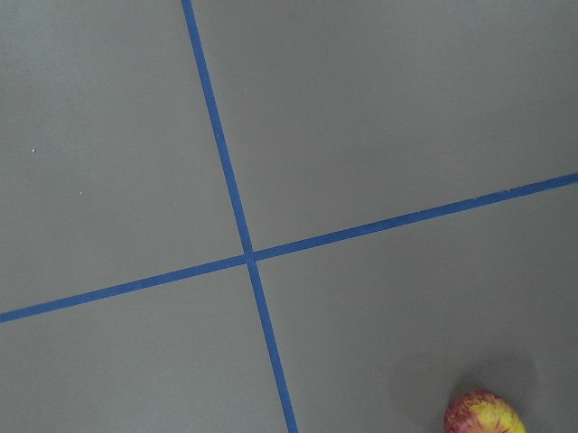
Need depth of the spot at pixel column 3, row 369 from the camera.

Depth: 18.4 inches.

Need depth of the spot at pixel column 304, row 364 from the camera.

Depth: 17.2 inches.

Need depth of the spot at pixel column 92, row 207 from the camera.

Depth: 17.9 inches.

Need depth of the spot at pixel column 190, row 35 from the camera.

Depth: 17.4 inches.

Need depth of the spot at pixel column 405, row 129 from the camera.

Depth: 16.7 inches.

Need depth of the spot at pixel column 527, row 31 from the camera.

Depth: 16.2 inches.

Work out how far the spot at pixel column 170, row 116 is from the camera's viewpoint.

17.5 inches or so.

